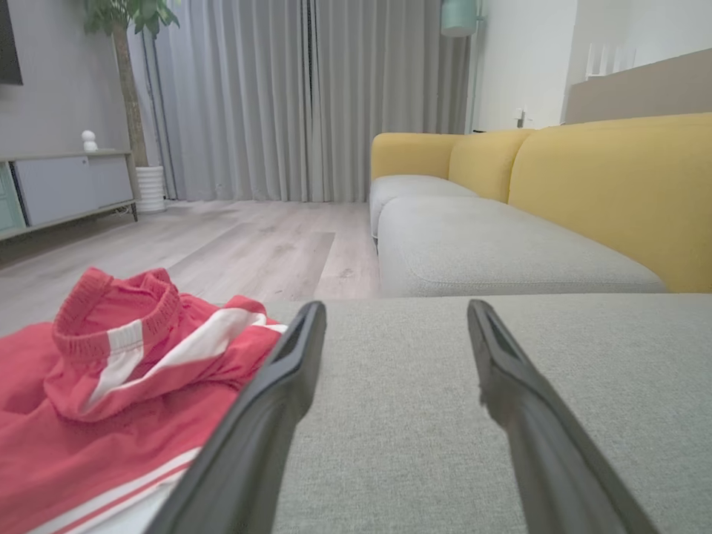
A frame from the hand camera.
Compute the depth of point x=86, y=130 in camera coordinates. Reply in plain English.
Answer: The depth of point x=86, y=130 is 2.60m.
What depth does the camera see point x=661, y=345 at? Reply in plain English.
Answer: The camera is separated from point x=661, y=345 by 0.33m.
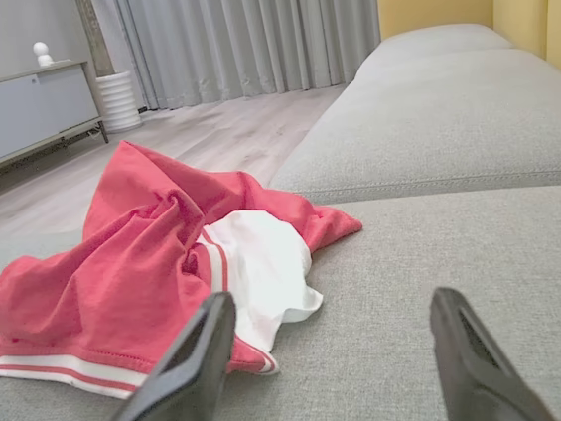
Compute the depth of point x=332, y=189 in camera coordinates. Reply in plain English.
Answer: The depth of point x=332, y=189 is 0.67m.
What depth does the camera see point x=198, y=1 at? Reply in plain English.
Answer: The camera is separated from point x=198, y=1 by 3.84m.
